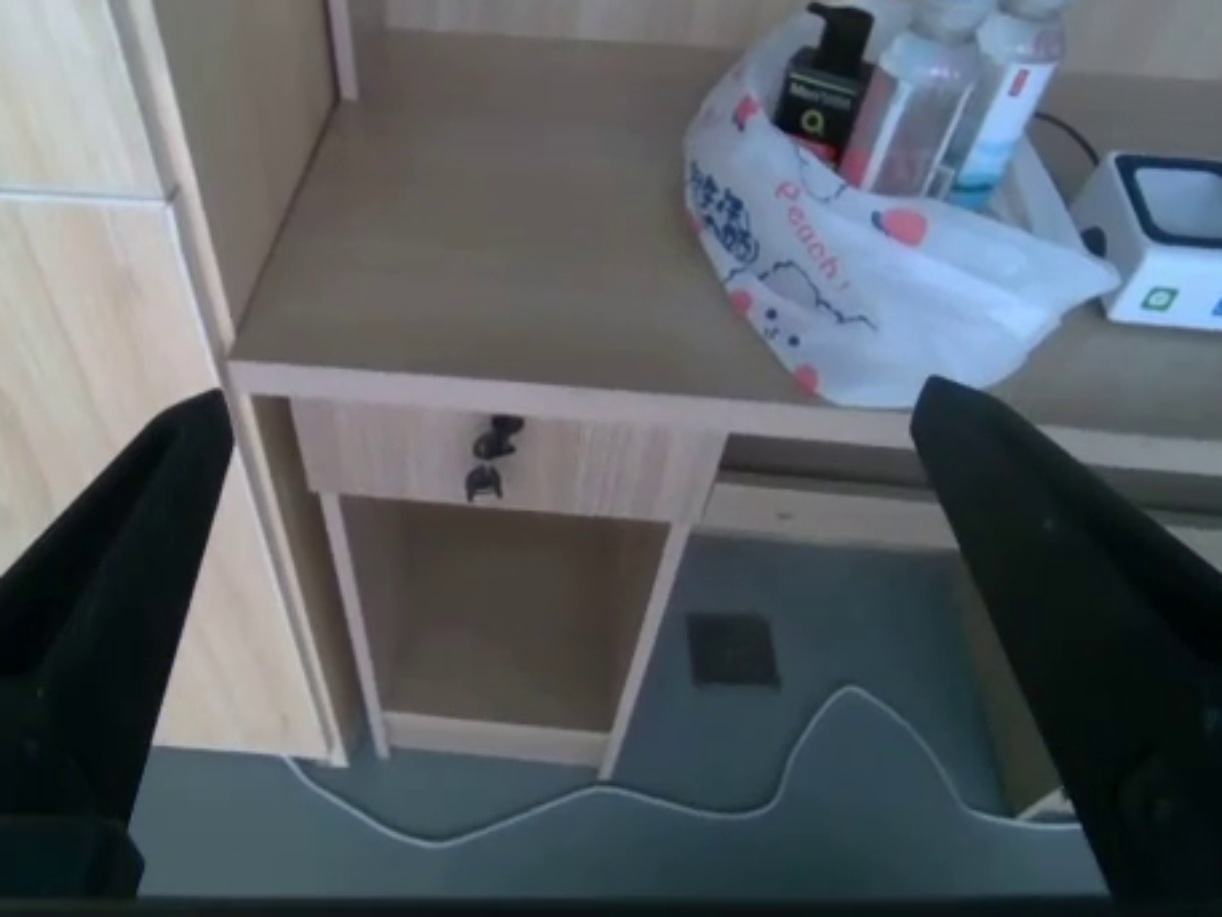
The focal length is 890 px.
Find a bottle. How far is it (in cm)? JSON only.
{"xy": [929, 62], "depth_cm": 46.7}
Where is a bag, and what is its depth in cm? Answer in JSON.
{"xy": [894, 290], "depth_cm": 47.0}
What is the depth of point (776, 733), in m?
1.05
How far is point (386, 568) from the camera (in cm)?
87.7
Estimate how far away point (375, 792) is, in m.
1.00
